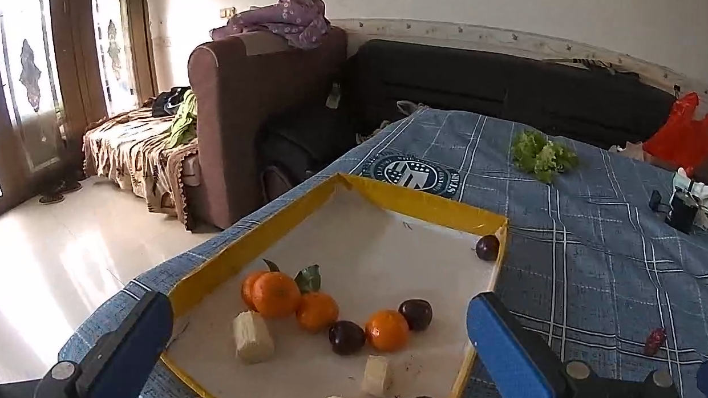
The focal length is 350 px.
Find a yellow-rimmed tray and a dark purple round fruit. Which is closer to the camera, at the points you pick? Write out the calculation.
Yellow-rimmed tray: at (384, 244), depth ≈ 38.0 cm
Dark purple round fruit: at (346, 336), depth ≈ 24.6 cm
Compare the depths: 24.6 < 38.0
Answer: dark purple round fruit
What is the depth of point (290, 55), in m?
1.503
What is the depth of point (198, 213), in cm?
171.1
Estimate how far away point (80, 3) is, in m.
2.084
